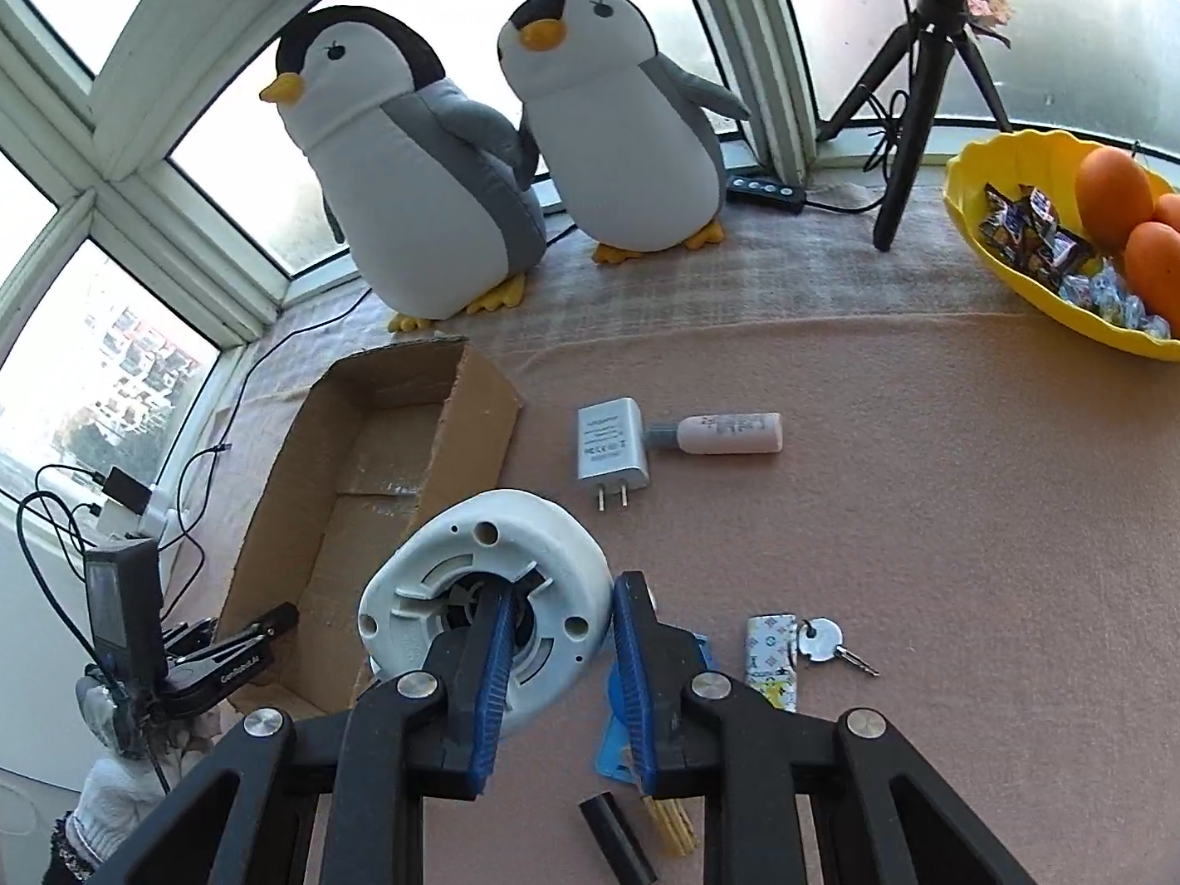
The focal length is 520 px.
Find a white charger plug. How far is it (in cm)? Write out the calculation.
Pixel: (613, 461)
Opposite edges: (604, 403), (614, 491)
Apparent size = sqrt((614 - 604)^2 + (491 - 403)^2) = 89 px
Physical size: about 5.0 cm
Depth = focal length * physical size / apparent size = 520 * 5.0 / 89 = 29.2 cm
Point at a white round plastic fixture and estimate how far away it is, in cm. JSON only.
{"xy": [516, 536], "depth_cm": 10.4}
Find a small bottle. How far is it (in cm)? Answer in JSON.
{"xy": [706, 435], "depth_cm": 25.7}
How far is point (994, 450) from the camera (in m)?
0.20
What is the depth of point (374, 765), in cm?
5.7
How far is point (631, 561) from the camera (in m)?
0.26
